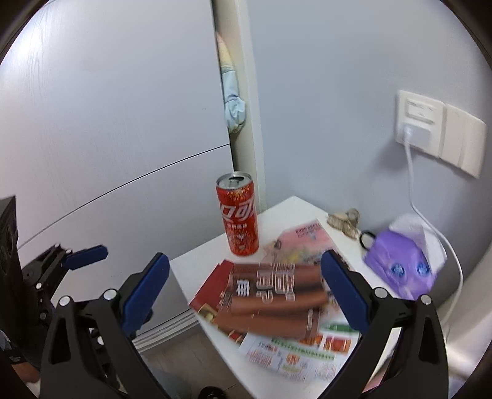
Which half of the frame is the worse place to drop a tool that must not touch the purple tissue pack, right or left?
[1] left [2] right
2

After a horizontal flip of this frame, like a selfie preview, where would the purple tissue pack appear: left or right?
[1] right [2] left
2

